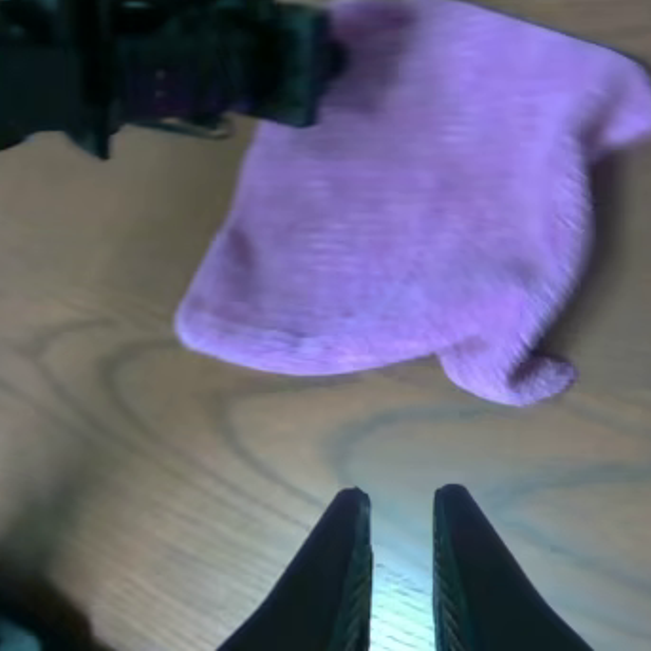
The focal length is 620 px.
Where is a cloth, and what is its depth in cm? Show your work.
Pixel: (405, 240)
Opposite edges: (367, 368), (495, 14)
Size in the image = sqrt((495 - 367)^2 + (368 - 14)^2) = 376 px
Physical size: about 23.3 cm
Depth = focal length * physical size / size in the image = 620 * 23.3 / 376 = 38.4 cm
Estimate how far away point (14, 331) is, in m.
0.516
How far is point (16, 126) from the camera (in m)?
0.244
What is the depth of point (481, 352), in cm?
33.1
